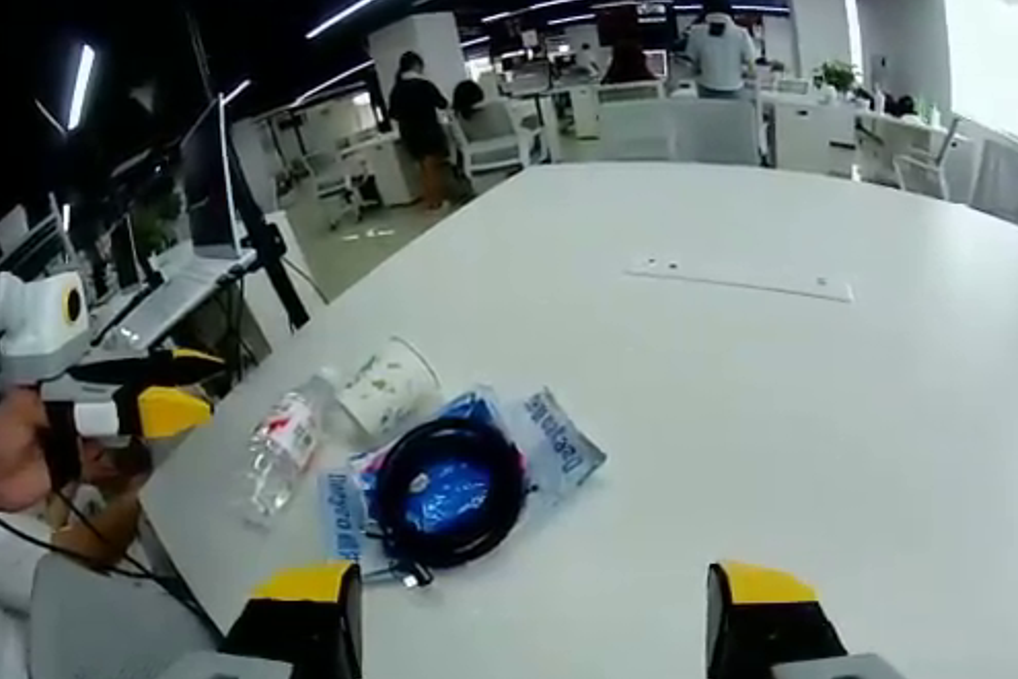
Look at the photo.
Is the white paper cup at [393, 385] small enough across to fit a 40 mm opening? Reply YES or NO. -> NO
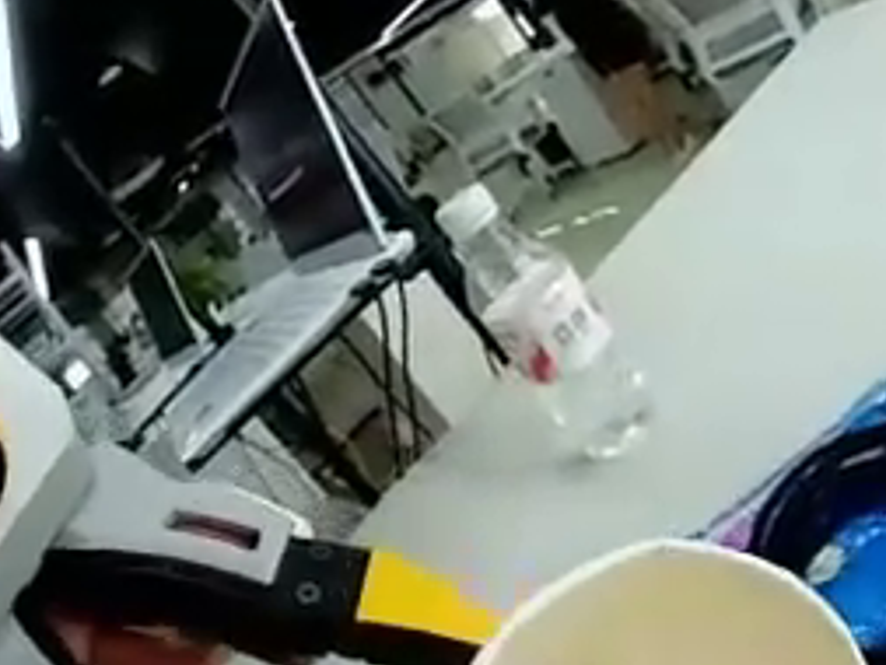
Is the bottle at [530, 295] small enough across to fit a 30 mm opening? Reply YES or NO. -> NO
